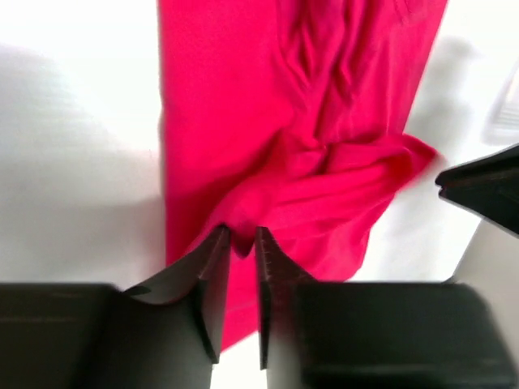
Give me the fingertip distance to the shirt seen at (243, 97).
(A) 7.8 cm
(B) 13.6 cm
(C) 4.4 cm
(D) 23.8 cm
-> A
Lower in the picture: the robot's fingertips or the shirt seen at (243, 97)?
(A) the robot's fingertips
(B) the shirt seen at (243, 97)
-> A
